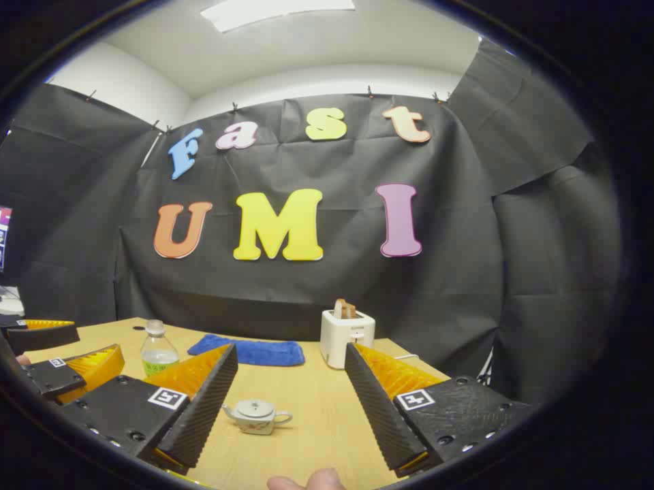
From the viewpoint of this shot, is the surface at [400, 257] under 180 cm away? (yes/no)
yes
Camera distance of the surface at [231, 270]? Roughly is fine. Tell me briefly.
Around 80 cm.
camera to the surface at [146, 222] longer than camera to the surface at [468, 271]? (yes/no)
yes
